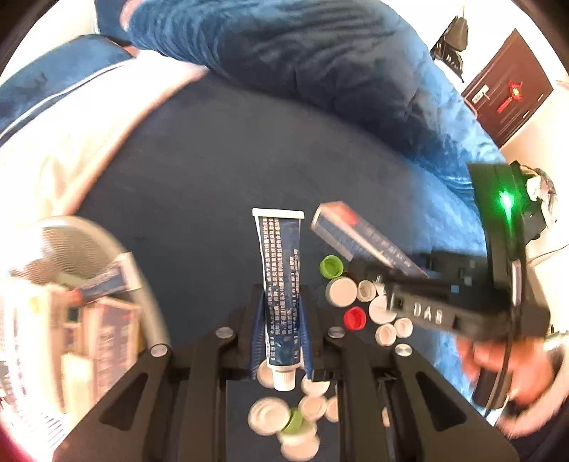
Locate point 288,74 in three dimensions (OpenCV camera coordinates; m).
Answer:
(0.012, -0.368, 0.397)

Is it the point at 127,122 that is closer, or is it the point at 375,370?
the point at 375,370

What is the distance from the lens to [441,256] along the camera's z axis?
0.552ft

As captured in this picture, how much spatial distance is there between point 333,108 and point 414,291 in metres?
0.492

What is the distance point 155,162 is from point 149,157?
0.018 metres

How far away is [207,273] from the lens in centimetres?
23.6

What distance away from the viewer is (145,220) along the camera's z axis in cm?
23.9

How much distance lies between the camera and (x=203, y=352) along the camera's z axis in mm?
67

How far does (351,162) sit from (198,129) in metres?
0.309

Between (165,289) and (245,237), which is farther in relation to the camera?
(245,237)

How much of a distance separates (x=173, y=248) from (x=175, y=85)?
0.406 meters

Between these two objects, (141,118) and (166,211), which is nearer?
(166,211)

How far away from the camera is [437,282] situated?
0.110 m

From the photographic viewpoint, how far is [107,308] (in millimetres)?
127

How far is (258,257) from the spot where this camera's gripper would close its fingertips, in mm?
139

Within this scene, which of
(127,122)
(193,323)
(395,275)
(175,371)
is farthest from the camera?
(127,122)

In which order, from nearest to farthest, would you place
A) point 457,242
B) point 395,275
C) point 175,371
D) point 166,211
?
point 175,371, point 395,275, point 166,211, point 457,242

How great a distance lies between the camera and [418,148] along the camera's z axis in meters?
0.442

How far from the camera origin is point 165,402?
0.047m

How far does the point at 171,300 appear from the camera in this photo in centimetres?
20.8

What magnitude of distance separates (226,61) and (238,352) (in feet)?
1.889

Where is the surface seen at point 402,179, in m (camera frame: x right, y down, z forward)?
(0.290, -0.139, 0.464)

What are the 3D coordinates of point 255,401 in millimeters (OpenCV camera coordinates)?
(-30, 174, 182)

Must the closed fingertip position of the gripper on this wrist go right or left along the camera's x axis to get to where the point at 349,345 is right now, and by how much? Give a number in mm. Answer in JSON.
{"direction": "right", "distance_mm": 25}

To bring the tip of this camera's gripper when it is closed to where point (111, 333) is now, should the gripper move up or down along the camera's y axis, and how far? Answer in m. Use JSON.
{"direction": "down", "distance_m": 0.042}

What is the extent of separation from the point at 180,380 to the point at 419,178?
2.101ft

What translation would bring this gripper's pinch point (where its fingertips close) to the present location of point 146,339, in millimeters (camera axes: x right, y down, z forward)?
(-112, 50, 8)
